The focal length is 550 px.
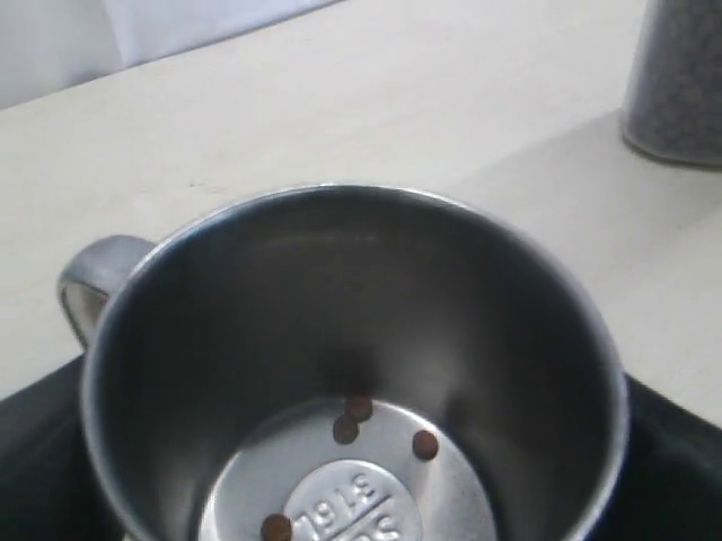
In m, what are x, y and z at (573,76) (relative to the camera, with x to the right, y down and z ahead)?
(0.120, -0.095, 0.312)

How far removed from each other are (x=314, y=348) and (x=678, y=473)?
6.9 cm

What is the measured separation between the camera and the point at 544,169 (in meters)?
0.250

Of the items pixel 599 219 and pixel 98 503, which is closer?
pixel 98 503

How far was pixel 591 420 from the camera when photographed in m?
0.079

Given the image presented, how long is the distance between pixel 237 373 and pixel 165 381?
2.2 centimetres

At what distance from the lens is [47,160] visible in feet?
0.962

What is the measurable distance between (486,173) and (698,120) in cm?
8.5

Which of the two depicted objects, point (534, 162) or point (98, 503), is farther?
point (534, 162)

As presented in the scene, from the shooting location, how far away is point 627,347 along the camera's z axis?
17.6 centimetres

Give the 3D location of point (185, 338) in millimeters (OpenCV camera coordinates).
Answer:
(-30, 16, 97)

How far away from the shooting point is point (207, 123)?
1.016ft

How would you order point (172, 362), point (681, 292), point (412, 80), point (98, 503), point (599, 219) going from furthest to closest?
1. point (412, 80)
2. point (599, 219)
3. point (681, 292)
4. point (172, 362)
5. point (98, 503)

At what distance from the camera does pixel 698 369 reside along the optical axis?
0.168 metres

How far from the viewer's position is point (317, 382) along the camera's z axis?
0.389 feet

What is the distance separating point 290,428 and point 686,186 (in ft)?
0.654

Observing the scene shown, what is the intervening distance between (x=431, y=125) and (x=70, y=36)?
0.233 meters

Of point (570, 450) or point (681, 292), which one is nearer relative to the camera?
point (570, 450)

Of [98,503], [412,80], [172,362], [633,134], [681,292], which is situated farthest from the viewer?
[412,80]

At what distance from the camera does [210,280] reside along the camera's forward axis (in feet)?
0.322

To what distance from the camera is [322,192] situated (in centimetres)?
10.0

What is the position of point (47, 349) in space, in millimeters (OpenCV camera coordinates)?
(-109, 37, 196)

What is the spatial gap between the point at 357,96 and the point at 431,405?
0.772 ft
